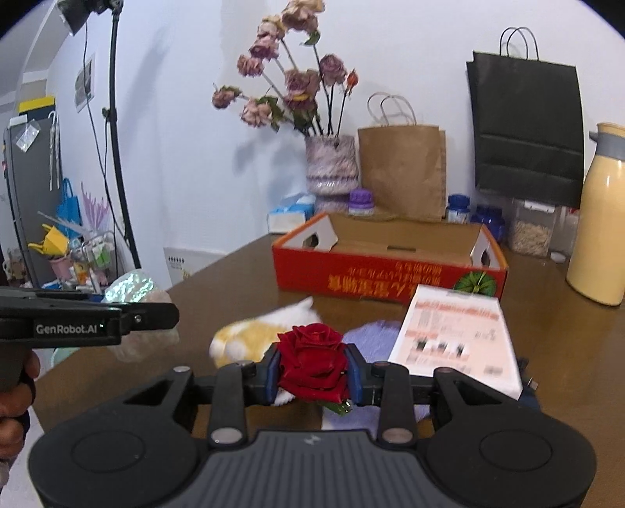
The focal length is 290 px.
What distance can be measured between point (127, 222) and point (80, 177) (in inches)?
55.45

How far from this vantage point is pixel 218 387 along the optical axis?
78 mm

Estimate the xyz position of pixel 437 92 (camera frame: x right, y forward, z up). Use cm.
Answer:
(29.9, 54.2, 45.7)

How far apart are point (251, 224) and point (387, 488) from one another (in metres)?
0.985

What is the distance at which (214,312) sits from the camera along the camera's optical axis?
1.296ft

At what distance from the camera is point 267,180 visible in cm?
86.7

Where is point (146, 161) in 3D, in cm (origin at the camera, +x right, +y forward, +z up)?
(-76.3, 108.8, 54.9)

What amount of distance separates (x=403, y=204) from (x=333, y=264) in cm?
34.6

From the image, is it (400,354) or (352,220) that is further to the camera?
(352,220)

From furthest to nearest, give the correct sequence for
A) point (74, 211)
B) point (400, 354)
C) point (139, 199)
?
1. point (74, 211)
2. point (139, 199)
3. point (400, 354)

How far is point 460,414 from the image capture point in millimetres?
61

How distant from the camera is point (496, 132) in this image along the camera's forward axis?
446 mm

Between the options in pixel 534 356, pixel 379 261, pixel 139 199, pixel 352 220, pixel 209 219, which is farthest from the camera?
pixel 139 199

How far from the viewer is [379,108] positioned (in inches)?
24.64

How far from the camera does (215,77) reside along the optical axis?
775 mm

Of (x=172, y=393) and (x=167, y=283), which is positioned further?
(x=167, y=283)

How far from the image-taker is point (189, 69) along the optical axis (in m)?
0.797

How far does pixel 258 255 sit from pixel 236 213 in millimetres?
463

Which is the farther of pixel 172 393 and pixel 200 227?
pixel 200 227

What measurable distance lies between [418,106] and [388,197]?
0.252 metres

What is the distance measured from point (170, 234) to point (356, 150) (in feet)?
3.025

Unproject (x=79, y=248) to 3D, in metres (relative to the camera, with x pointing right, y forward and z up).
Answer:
(-1.483, 1.386, 0.214)

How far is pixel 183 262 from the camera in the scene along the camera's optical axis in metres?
1.220
